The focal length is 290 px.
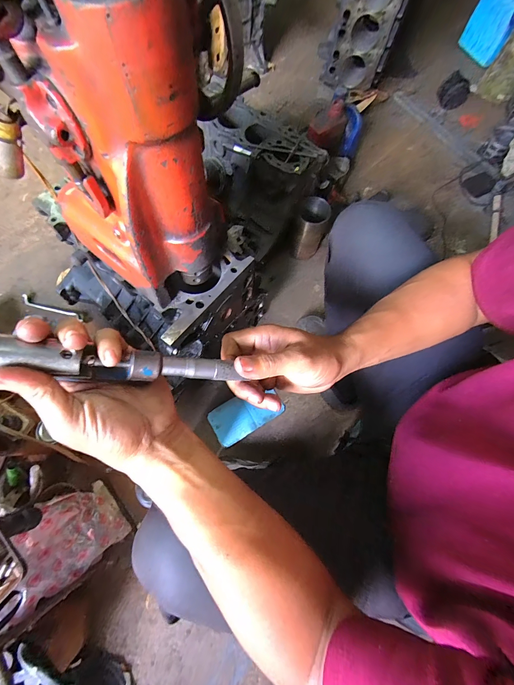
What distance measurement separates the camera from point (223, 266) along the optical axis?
0.53 metres

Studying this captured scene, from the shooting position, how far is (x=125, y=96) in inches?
8.85

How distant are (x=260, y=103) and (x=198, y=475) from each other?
1.39 metres

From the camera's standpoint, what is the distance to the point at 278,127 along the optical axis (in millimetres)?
747

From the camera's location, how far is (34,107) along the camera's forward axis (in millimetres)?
239

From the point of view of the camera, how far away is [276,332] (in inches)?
11.01

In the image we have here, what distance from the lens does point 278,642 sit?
0.720ft

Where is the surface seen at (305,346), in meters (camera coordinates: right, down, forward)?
(0.041, 0.003, 0.266)

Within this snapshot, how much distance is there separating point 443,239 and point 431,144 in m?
0.44

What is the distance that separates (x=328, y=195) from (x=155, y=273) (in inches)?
29.43

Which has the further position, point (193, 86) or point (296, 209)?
point (296, 209)

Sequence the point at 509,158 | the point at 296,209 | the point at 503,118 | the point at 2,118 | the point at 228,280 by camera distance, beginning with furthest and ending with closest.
the point at 503,118 → the point at 509,158 → the point at 296,209 → the point at 228,280 → the point at 2,118

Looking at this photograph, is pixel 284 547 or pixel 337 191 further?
pixel 337 191

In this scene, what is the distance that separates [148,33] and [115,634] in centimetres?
93.4

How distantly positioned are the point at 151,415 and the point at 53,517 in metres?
0.52

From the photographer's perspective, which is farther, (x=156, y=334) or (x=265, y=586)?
(x=156, y=334)

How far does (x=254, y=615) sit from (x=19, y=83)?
0.47 meters

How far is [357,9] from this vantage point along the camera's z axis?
38.44 inches

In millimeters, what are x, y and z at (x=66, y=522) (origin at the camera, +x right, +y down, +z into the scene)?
(-383, 355, 541)

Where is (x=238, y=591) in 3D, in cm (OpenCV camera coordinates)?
(-1.7, 19.8, 22.8)

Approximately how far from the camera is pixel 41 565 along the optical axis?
1.634 ft

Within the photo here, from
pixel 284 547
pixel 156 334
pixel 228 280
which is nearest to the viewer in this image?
pixel 284 547

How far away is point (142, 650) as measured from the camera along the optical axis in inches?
22.83
